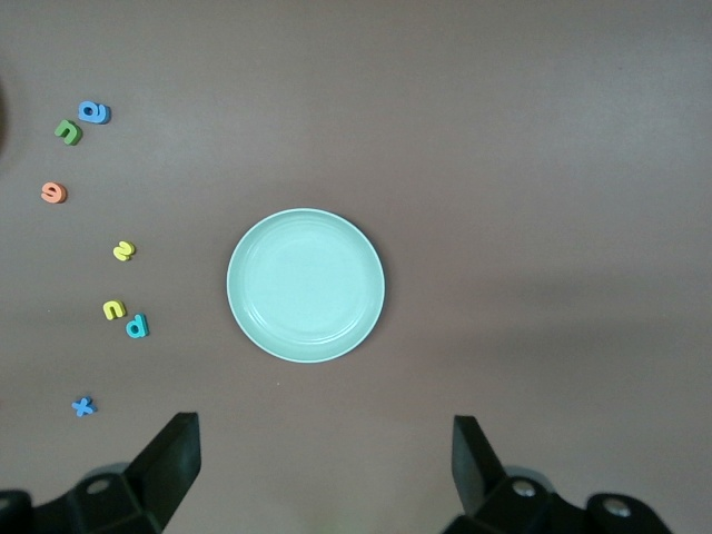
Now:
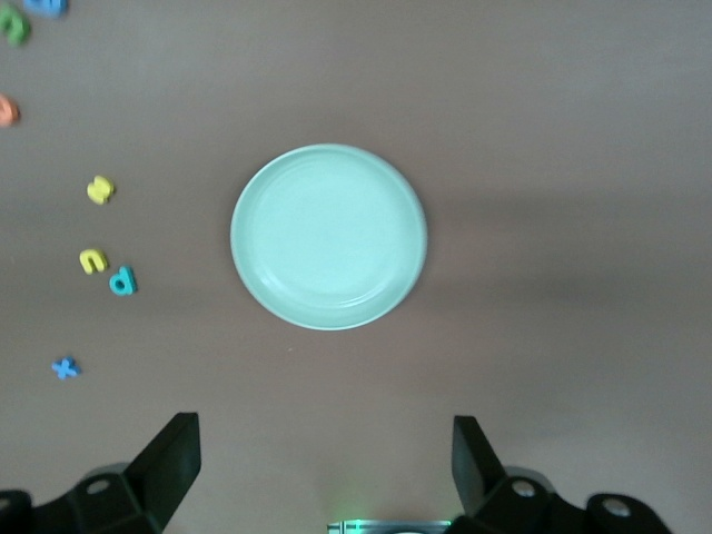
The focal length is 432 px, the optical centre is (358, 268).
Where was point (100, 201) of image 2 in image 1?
[123, 260]
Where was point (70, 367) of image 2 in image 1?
[88, 405]
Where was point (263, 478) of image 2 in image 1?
[255, 513]
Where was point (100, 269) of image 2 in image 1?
[119, 316]
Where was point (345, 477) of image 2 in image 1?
[331, 510]
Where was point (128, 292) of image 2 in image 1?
[141, 335]
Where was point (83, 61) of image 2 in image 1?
[118, 154]
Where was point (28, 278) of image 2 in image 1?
[60, 326]
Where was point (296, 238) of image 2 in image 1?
[280, 285]
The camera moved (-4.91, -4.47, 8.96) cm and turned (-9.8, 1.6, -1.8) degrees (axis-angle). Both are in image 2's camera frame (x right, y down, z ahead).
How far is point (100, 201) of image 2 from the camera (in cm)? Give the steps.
Match in image 1: (123, 260)
Lens distortion: small
Without the rotation = (123, 260) rotated by (9.8, -1.6, 1.8) degrees = (104, 176)
Shift in y = 176 - 201 = -25 px
Pixels from centre = 176 - 268 = -92 px
Depth = (focal length * move down - pixels from centre * move ahead) / shift = (432 * (-4.47) - (-92) * 8.96) / (-25) = (-1931.04 - (-824.32)) / (-25) = -1106.72 / (-25) = 44.3 cm
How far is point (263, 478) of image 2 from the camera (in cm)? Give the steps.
Match in image 1: (255, 513)
Lens distortion: small
Without the rotation = (255, 513) rotated by (9.8, -1.6, 1.8) degrees = (244, 421)
Shift in y = 421 - 478 = -57 px
Pixels from centre = 421 - 268 = 153 px
Depth = (focal length * move down - pixels from centre * move ahead) / shift = (432 * (-4.47) - 153 * 8.96) / (-57) = (-1931.04 - 1370.88) / (-57) = -3301.92 / (-57) = 57.9 cm
